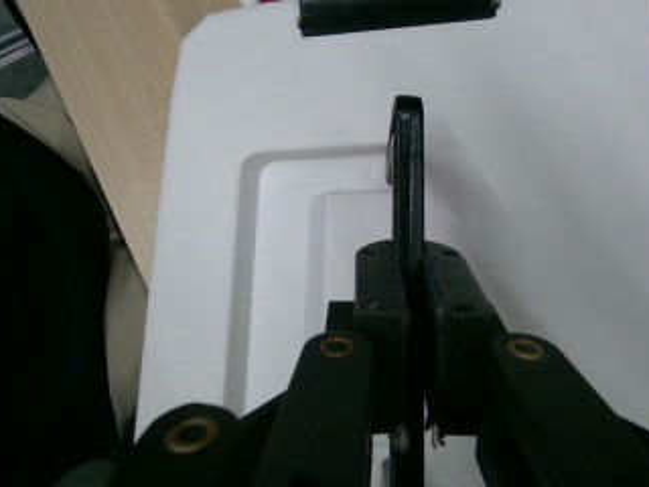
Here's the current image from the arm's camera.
Query: Find which of the lid near (542, 203) and the thin handle near (408, 171) lies farther from the camera.
Result: The lid.
Query: Estimate how far from the lens pixel (487, 238) is. [inches]
Result: 4.9 in.
Query: Camera-to-pixel (514, 189) range, in inches?
Result: 4.9 in.
Query: Which object lies further away from the lens, pixel (418, 212) or pixel (37, 63)?
Result: Pixel (37, 63).
Query: please estimate depth for pixel (546, 325)
[inches]
Result: 4.3 in.
Query: Depth reading at pixel (189, 128), in inches?
Result: 6.6 in.
Query: depth from camera for pixel (329, 386)
[inches]
Result: 2.5 in.
